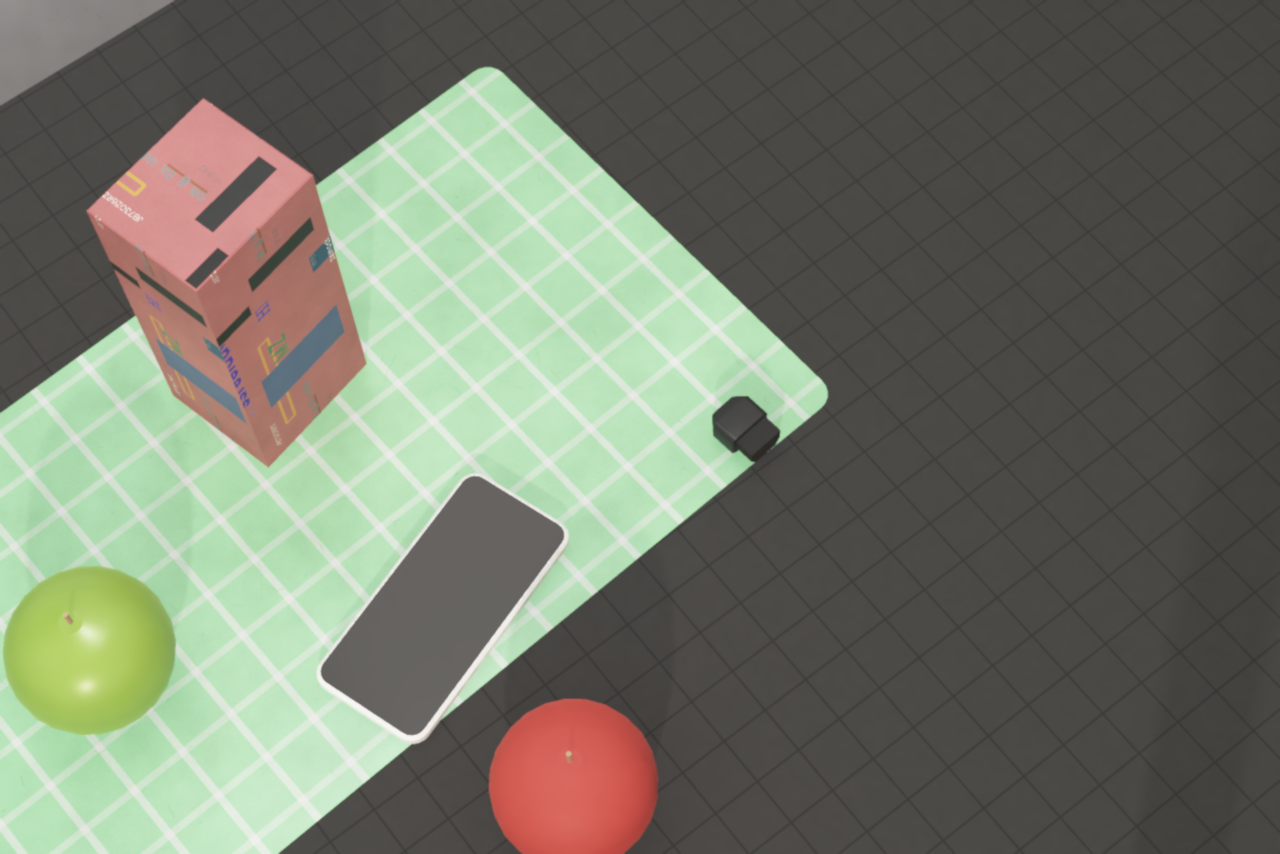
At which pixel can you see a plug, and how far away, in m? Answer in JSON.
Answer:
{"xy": [744, 428], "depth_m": 1.183}

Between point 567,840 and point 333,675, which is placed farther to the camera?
point 333,675

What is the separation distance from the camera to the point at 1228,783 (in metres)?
1.11

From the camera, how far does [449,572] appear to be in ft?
3.81

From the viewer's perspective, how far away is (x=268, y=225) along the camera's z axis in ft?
3.42

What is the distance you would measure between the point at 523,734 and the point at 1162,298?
1.448 feet

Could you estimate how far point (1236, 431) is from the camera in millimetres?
1195

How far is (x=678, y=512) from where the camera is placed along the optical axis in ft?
3.87

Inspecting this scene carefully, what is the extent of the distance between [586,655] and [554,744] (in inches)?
4.08

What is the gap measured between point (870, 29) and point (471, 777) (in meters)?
0.51

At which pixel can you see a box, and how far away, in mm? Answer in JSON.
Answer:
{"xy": [233, 280], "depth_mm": 1046}

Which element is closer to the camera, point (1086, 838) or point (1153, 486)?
point (1086, 838)

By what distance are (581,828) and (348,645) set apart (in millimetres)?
176

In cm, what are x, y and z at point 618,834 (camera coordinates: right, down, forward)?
(-1.0, 19.2, 105.0)

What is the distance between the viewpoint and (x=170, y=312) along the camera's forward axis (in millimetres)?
1084

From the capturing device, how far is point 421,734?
1122mm

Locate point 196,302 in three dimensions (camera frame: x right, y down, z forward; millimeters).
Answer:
(-206, -58, 1038)

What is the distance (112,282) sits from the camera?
125.0 centimetres

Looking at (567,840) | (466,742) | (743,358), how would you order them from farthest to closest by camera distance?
(743,358) → (466,742) → (567,840)
